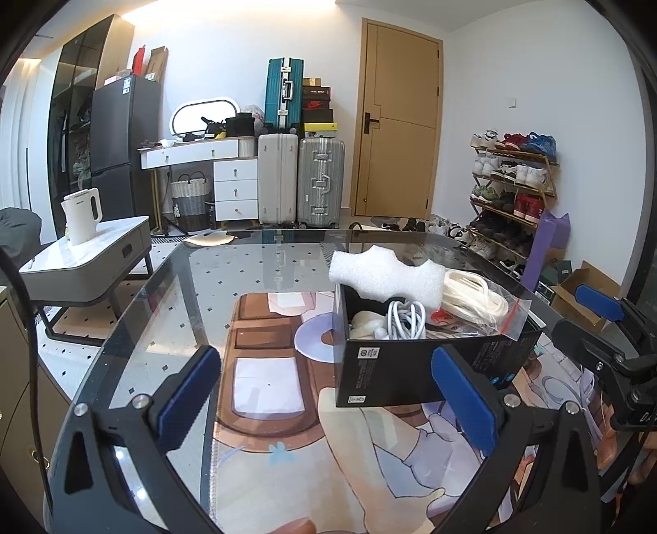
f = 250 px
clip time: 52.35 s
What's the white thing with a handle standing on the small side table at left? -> An electric kettle or pitcher
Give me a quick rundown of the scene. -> It's a lived-in room seen over a glass table, with an anime-style printed mat and an open box of cables and white foam on top. Behind it are a wooden door, a white vanity desk, stacked suitcases and a dark fridge. A shoe rack full of sneakers stands against the wall on the right.
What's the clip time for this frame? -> The clip time is 52.35 s.
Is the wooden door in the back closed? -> Yes, the wooden door is closed.
whats closer to the camera the spot at pixel (321,421) or the printed mat at (288,452) -> The closer one is the printed mat at (288,452).
